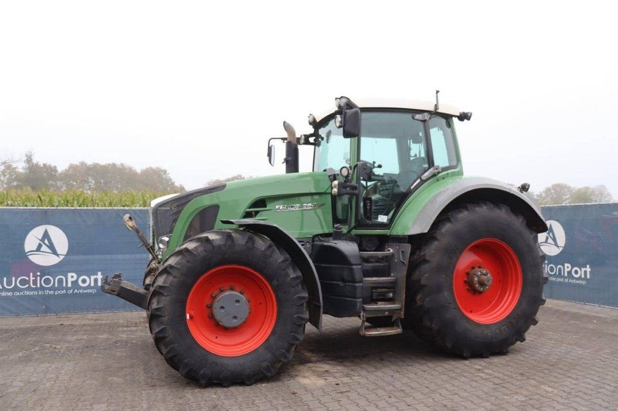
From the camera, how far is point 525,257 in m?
5.46

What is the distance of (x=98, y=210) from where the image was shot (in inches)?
336

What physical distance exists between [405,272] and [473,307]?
96cm

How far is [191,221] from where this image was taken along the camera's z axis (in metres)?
5.14

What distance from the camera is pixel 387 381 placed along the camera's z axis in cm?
452

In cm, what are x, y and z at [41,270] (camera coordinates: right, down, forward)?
(-428, 104, 819)

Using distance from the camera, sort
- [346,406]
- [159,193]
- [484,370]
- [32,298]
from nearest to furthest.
[346,406]
[484,370]
[32,298]
[159,193]

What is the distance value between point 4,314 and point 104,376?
14.4ft

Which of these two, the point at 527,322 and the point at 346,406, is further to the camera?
the point at 527,322

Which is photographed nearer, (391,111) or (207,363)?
(207,363)

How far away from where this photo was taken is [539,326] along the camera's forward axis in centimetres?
682

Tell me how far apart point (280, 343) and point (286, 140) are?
2.76 meters

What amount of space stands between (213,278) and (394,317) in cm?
185

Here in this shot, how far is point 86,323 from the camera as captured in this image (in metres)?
7.65

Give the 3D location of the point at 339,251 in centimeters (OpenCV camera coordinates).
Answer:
(30, 45, 496)

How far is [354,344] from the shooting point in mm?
5926

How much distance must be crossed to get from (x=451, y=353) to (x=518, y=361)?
648 mm

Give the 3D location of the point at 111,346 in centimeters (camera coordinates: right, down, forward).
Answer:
(-235, 168, 609)

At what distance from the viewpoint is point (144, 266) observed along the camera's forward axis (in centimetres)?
876

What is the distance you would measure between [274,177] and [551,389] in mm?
3144

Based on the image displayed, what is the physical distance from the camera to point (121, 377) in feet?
15.5

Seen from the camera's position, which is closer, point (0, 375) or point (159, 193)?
point (0, 375)

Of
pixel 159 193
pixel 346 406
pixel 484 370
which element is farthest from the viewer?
pixel 159 193
